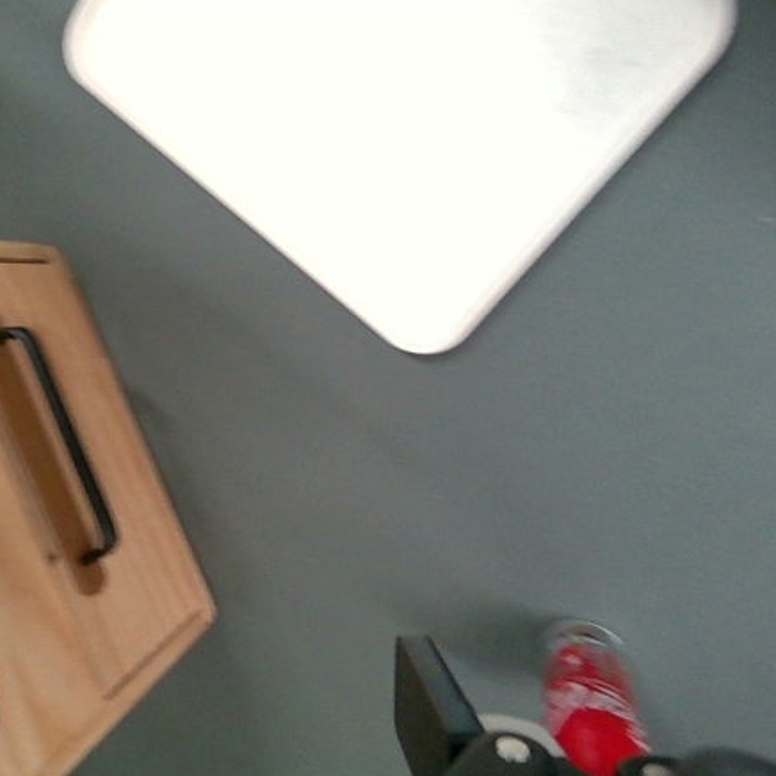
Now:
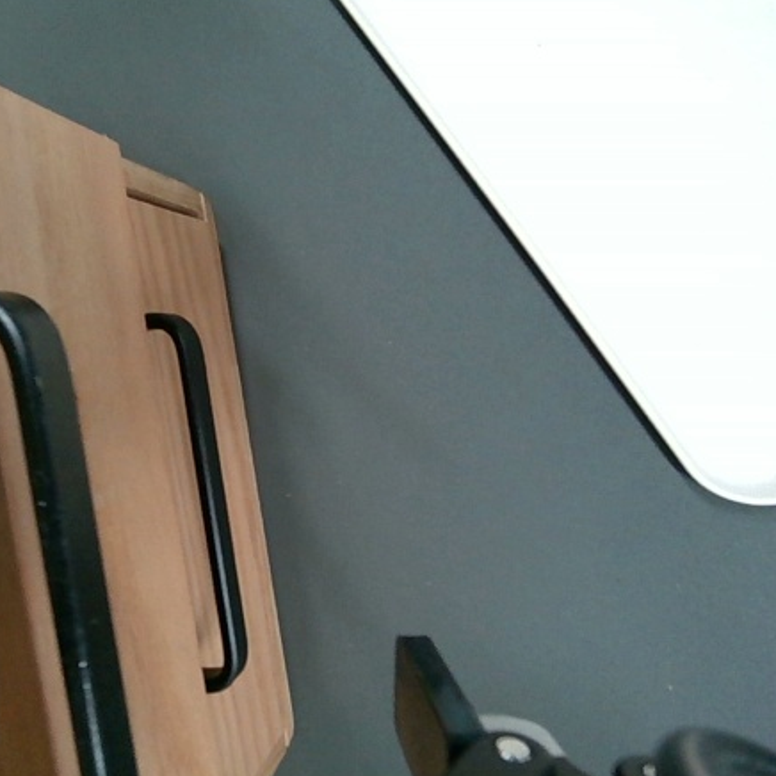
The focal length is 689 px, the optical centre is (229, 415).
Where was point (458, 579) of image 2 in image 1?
[282, 470]
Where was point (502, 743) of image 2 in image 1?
on the gripper
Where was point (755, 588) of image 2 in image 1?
[459, 409]
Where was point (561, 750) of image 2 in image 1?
[388, 570]
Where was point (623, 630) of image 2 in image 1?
[394, 469]
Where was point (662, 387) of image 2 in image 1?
[355, 292]
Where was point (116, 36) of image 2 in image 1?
out of view
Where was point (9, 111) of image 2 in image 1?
out of view
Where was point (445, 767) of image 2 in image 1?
on the gripper
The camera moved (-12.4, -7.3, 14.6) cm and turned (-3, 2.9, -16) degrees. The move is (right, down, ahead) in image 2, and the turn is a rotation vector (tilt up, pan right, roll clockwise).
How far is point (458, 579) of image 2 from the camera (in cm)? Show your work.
Same point in image 1: (282, 470)
Lens distortion: small
With the camera's turn undone = (282, 470) rotated by (3, -2.9, 16) degrees = (235, 442)
Parallax in x = 235 - 458 = -223 px
Pixels from centre = 235 - 229 = 6 px
Depth = (focal length * move right - pixels from centre * move ahead) / parallax = (689 * (-12.4) - 6 * 14.6) / (-223) = (-8543.6 - 87.6) / (-223) = -8631.2 / (-223) = 38.7 cm
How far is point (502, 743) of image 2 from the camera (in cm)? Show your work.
Same point in image 1: it moves with the camera, so can't triangulate
Depth by eye: about 9.6 cm
